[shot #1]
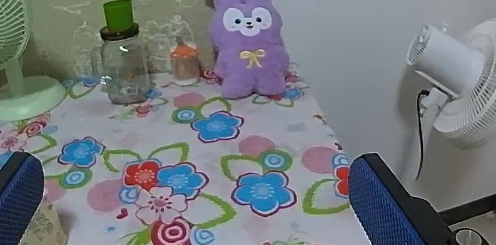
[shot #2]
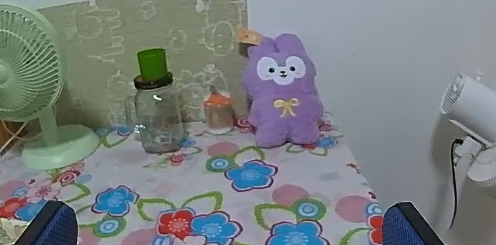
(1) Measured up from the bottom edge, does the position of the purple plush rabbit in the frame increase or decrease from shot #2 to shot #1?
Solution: Increase
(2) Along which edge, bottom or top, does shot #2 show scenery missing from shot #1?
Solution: Top
